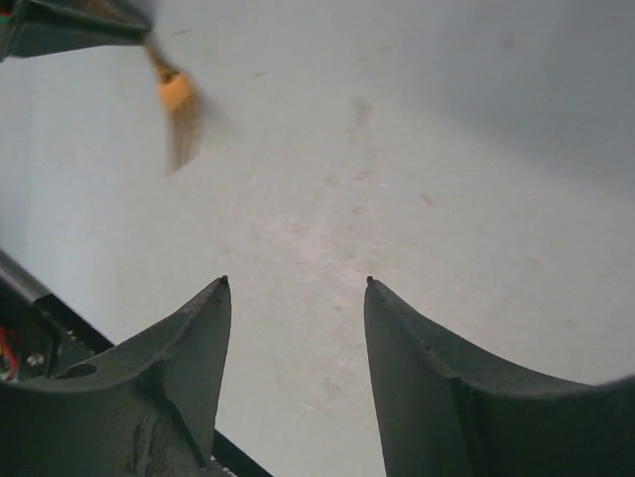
- Is it the spot at pixel [113, 89] or the spot at pixel [394, 112] that's closer to the camera?
- The spot at pixel [394, 112]
- dist the spot at pixel [394, 112] to the spot at pixel [233, 137]? Roughly is fine.
- About 4 inches
- Work out how far the spot at pixel [233, 137] is from the camera's viewpoint. Roughly is fine.
- About 10 inches
- Depth comparison between the spot at pixel [261, 39] and the spot at pixel [465, 78]: which is farther?
- The spot at pixel [261, 39]
- Between the spot at pixel [550, 109] and the spot at pixel [113, 89], how far is it? Roughly is fine.
- About 10 inches
- Depth comparison between the spot at pixel [362, 127] and the spot at pixel [550, 109]: which is farther?
- The spot at pixel [362, 127]
